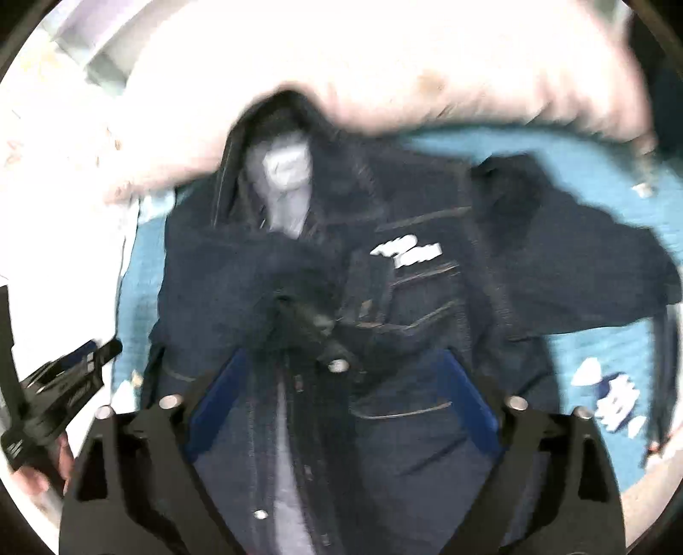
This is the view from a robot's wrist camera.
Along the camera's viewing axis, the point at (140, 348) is 33.0 cm out.
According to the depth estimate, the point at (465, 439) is 20.4 cm from the camera.
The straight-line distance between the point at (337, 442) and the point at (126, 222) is 53.8 cm.
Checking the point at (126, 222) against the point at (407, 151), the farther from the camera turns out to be the point at (126, 222).
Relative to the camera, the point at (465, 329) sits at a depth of 23.9 cm.
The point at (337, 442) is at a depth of 23.4 cm.
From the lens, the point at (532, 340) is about 21.5 cm away.
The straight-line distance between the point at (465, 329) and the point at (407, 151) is 24.3 cm.
